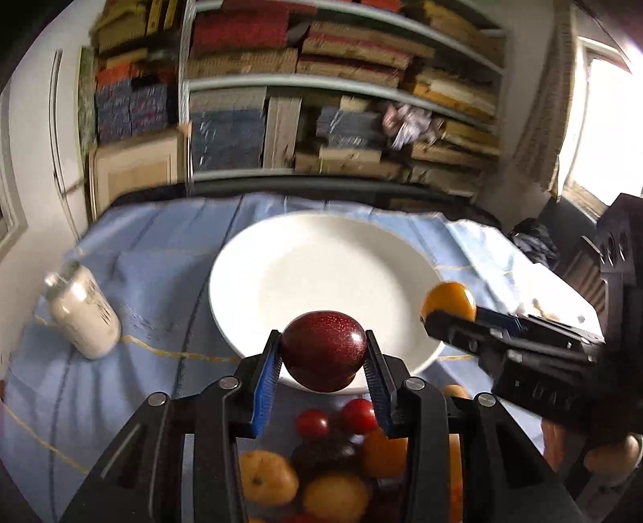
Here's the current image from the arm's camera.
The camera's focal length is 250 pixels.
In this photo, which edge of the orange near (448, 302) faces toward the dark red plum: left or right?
left
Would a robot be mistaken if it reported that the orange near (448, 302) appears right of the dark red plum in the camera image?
no
